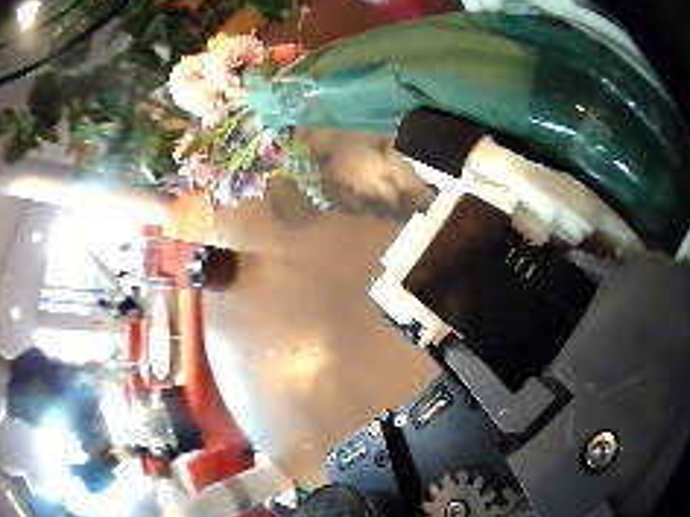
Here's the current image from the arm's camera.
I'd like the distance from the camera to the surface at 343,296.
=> Depth: 0.347 metres.
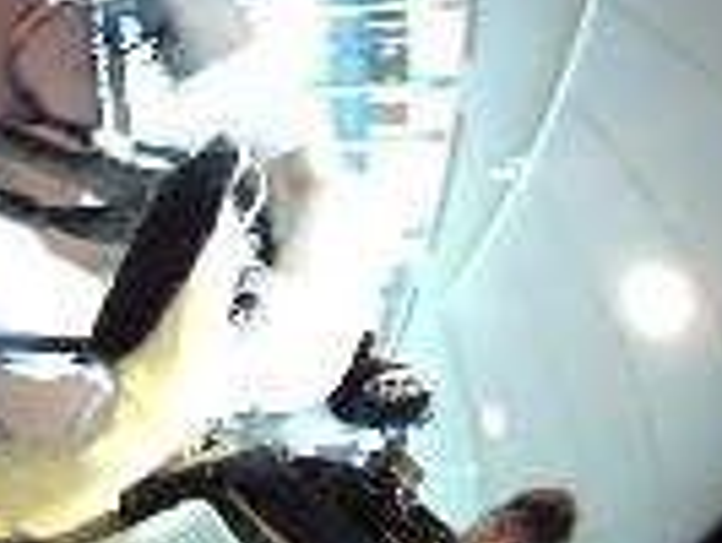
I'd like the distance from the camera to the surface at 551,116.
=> Depth: 2.235 metres.
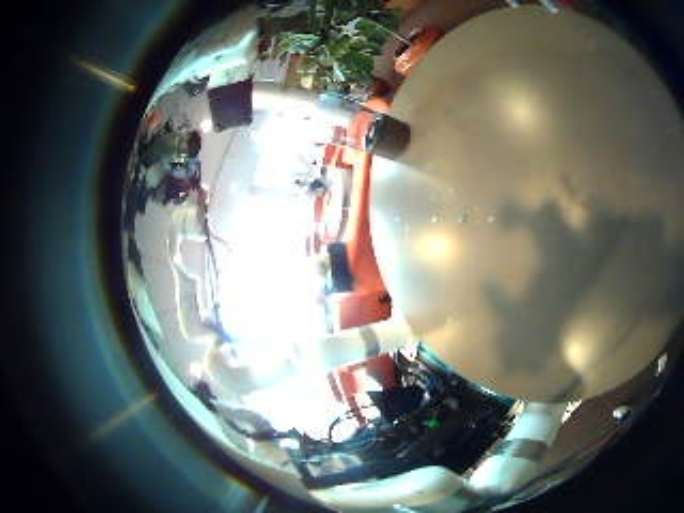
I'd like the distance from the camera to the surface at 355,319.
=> Depth: 1.425 metres.
